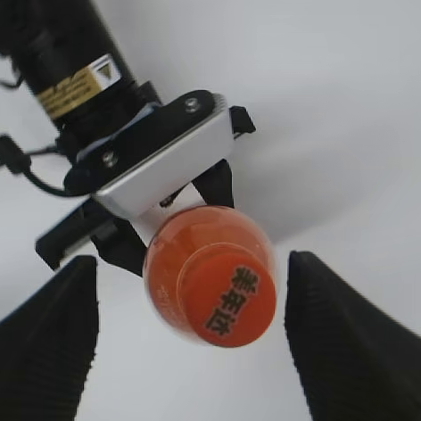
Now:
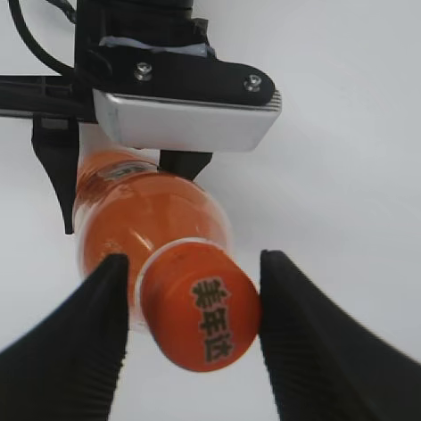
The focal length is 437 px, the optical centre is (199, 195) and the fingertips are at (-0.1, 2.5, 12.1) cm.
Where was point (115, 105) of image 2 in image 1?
[107, 195]
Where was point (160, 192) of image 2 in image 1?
[180, 229]
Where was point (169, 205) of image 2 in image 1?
[191, 235]
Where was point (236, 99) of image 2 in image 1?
[188, 125]
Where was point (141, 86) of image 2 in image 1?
[115, 169]
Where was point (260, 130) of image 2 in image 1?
[226, 130]
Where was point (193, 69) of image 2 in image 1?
[144, 128]
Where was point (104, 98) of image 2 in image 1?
[98, 196]
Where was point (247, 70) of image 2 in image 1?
[184, 98]
